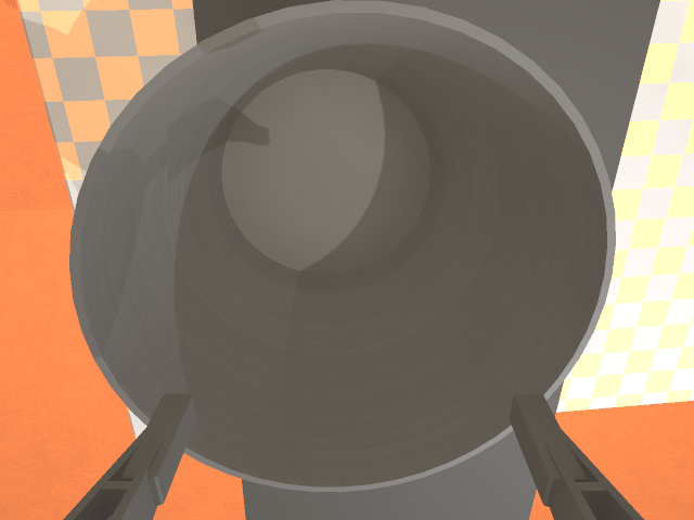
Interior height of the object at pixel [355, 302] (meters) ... 0.144 m
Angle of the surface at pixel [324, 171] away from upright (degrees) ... 90°
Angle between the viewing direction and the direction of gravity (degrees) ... 25°
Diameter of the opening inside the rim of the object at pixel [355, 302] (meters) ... 0.165 m
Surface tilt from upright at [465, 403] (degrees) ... 1°
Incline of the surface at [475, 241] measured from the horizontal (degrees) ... 80°
